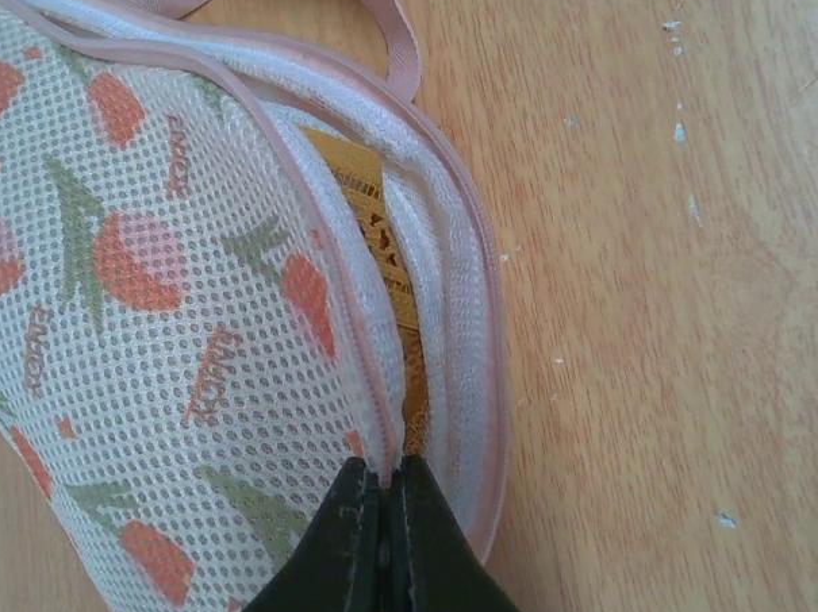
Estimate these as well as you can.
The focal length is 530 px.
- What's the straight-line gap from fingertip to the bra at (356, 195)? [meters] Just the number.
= 0.070
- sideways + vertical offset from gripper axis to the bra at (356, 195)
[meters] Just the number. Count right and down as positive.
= -0.008, -0.038
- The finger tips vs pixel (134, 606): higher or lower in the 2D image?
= higher
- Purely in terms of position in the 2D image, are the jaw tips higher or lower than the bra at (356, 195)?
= lower
